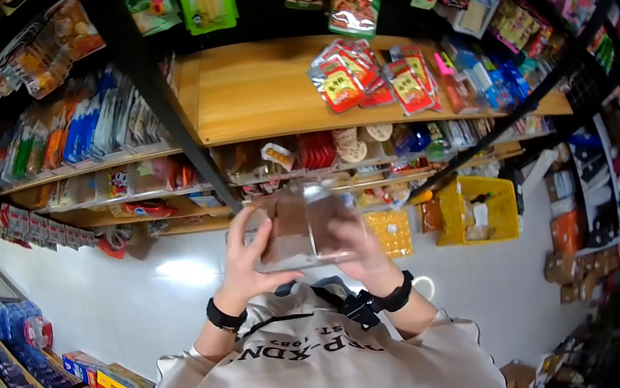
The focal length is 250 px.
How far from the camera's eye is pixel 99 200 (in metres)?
0.574

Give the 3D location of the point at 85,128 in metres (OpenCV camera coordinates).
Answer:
(-0.476, -0.136, 0.364)

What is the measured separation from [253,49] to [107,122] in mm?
383

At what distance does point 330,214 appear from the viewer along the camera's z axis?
0.857 ft

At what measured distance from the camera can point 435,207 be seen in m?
1.424

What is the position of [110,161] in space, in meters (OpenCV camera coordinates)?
(-0.427, -0.065, 0.411)

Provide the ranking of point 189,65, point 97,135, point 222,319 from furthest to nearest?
point 189,65 > point 97,135 > point 222,319

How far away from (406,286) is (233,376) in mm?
250

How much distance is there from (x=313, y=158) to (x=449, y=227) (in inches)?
45.70

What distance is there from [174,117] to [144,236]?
1.093m

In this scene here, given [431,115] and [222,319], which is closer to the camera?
[222,319]

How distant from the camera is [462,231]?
46.14 inches

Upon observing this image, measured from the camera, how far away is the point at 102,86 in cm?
39.5

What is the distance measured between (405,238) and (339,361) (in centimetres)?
121.7

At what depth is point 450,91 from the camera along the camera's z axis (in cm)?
52.6

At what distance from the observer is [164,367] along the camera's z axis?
0.256 meters

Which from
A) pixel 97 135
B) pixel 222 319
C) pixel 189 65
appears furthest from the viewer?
pixel 189 65

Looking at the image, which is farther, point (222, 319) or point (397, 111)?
point (397, 111)

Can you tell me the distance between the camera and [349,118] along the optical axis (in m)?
0.502

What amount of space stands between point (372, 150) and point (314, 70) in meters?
0.321

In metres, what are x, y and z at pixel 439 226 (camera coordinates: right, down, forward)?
(0.817, 0.208, 1.423)

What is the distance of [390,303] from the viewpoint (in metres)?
0.318
